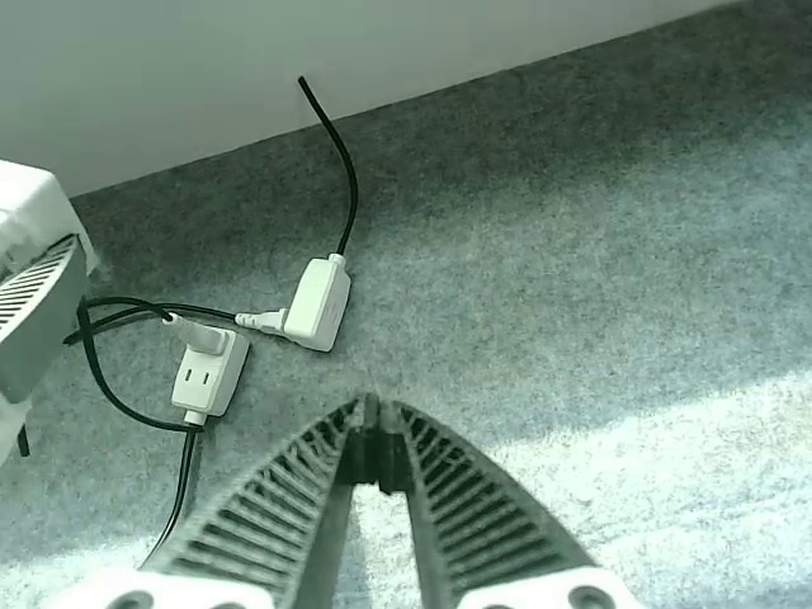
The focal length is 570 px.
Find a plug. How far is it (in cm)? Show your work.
Pixel: (212, 362)
Edges: (185, 408), (208, 327)
Size in the image = sqrt((208 - 185)**2 + (408 - 327)**2) = 84 px
True size ~ 4.8 cm
Distance = focal length * true size / size in the image = 570 * 4.8 / 84 = 32.6 cm
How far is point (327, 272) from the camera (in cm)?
33.6
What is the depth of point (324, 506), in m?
0.097
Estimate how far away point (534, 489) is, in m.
0.296
